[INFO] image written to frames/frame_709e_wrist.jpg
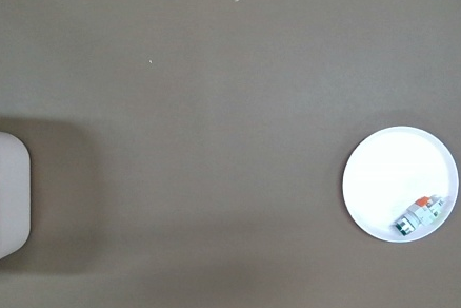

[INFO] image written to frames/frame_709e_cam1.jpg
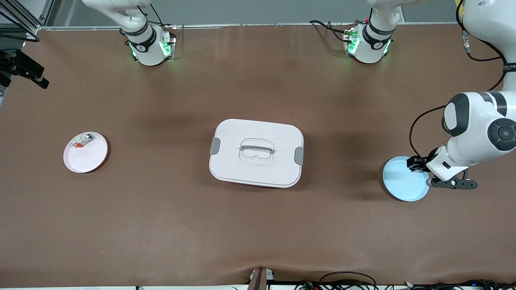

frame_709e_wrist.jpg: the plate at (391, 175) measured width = 18.5 cm
